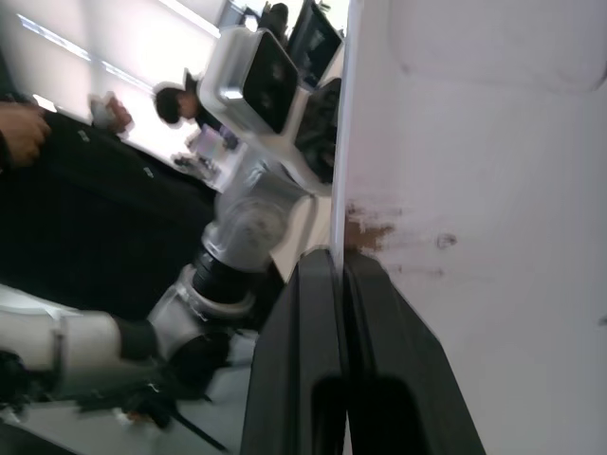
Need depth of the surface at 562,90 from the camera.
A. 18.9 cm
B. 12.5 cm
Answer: B
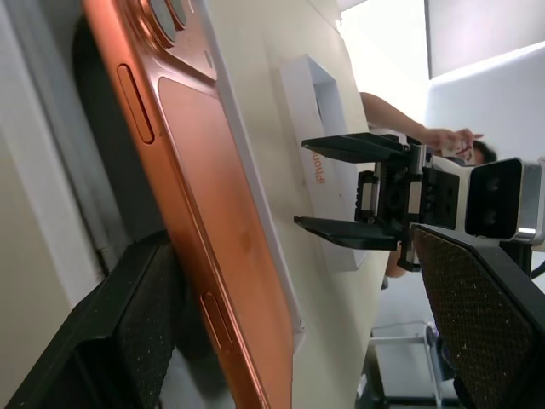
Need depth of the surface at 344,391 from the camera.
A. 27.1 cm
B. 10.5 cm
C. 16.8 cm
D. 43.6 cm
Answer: A
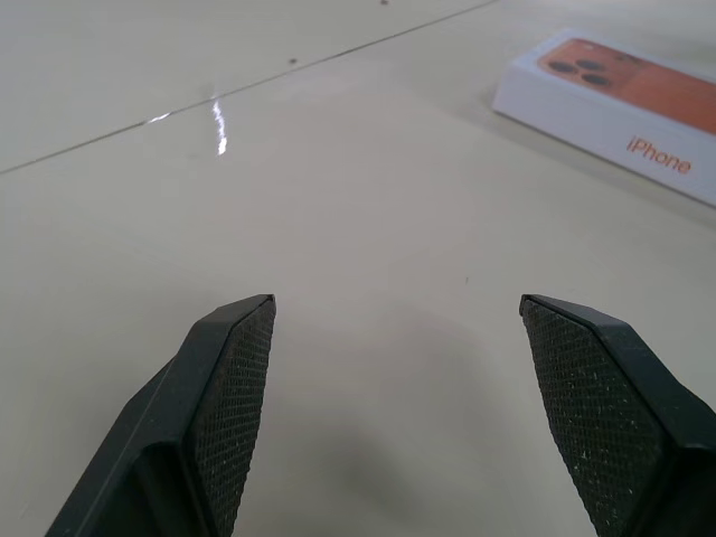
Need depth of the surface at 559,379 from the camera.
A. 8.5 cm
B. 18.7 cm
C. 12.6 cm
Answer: A
